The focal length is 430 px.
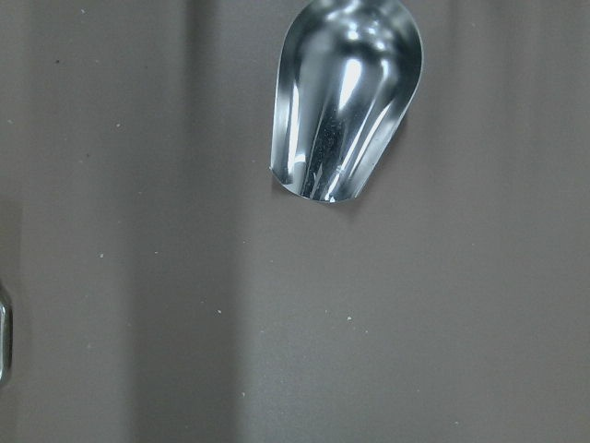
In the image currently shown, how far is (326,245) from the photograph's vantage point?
33.3 centimetres

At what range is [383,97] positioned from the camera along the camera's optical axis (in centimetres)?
30.3

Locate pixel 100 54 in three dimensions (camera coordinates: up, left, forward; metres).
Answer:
(0.127, 0.151, 0.329)

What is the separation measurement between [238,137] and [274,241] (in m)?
0.086

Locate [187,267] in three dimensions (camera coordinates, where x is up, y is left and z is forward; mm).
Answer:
(-37, 85, 336)

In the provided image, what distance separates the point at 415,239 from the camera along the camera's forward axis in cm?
33.2

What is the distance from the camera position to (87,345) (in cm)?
33.9

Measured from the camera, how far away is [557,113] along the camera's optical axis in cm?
32.6

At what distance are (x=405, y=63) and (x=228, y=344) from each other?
248 millimetres

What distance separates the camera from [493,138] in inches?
12.88

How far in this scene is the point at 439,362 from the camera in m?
0.336

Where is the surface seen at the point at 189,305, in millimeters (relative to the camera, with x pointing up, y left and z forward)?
(-68, 84, 337)

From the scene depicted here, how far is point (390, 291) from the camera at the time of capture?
0.334 m

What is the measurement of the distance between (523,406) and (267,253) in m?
0.236

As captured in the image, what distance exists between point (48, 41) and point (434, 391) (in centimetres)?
40.8

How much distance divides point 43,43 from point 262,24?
0.170 metres

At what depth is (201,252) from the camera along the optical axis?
0.335m

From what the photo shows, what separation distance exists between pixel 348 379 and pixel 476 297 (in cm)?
12.0
